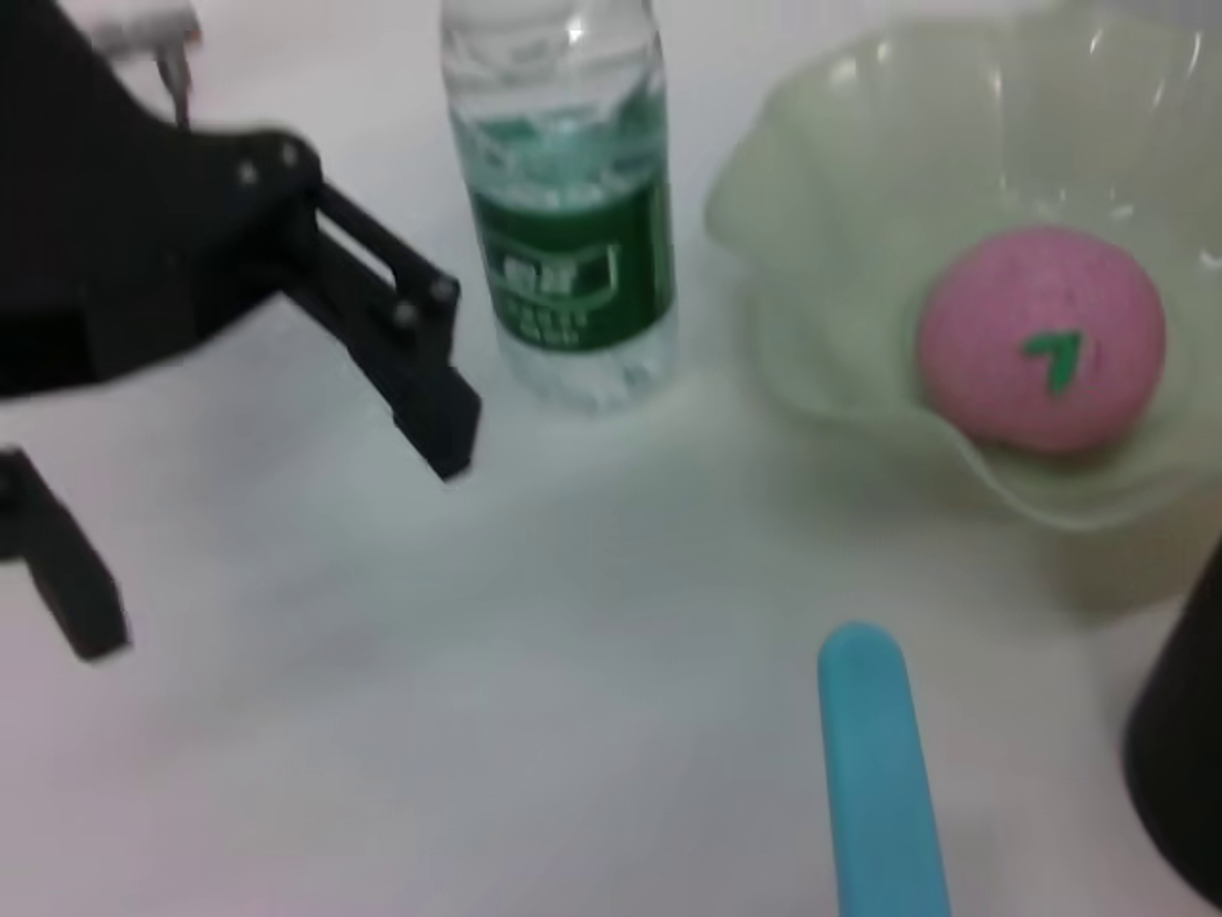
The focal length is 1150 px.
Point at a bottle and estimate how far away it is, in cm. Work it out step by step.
Pixel: (575, 211)
Opposite edges: (472, 210), (668, 200)
Size in pixels = √((668 − 472)² + (210 − 200)²) = 196 px
Real size ≈ 5.6 cm
Distance from the camera = focal length × real size ÷ size in pixels = 1150 × 5.6 ÷ 196 = 32.9 cm
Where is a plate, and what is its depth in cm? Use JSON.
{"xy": [839, 249], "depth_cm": 39.1}
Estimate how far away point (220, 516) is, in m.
0.362
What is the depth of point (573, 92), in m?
0.293
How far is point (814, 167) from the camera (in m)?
0.385
